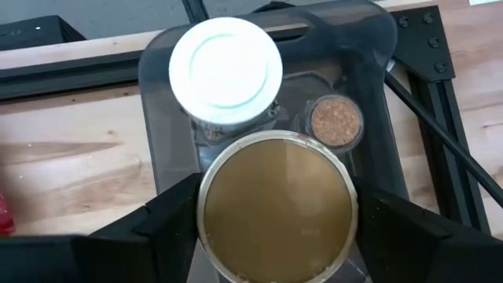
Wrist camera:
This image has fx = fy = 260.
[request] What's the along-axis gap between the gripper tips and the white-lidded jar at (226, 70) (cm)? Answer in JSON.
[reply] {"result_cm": 0.9}
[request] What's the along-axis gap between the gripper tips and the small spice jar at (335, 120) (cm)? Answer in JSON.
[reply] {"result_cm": 5.3}
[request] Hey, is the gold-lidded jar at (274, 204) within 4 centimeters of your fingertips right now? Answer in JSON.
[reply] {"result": true}
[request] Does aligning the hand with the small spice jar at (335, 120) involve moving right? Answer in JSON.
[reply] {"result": true}
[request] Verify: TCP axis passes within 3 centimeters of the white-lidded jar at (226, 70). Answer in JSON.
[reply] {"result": false}
